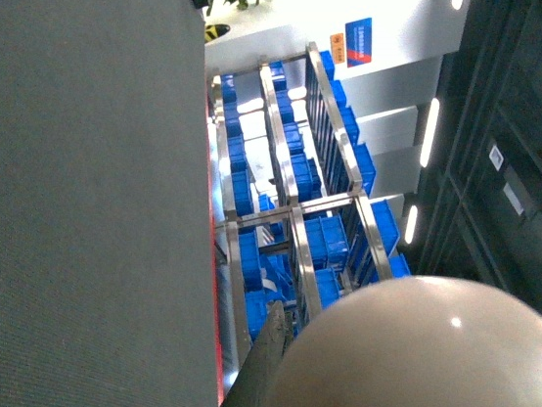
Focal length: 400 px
[INFO] nearer of the surface at (x=112, y=110) and the surface at (x=46, y=9): the surface at (x=46, y=9)
[INFO] sensor-to-surface at (x=111, y=80) distance: 48.9 cm
[INFO] the surface at (x=134, y=195) ↔ the surface at (x=46, y=9) distance: 21.3 cm
[INFO] sensor-to-surface at (x=179, y=366) distance: 52.6 cm
[INFO] the surface at (x=112, y=110) → the surface at (x=198, y=284) length: 34.5 cm
[INFO] distance camera to the surface at (x=198, y=284): 69.6 cm
[INFO] the surface at (x=189, y=47) depth from viewpoint: 98.6 cm
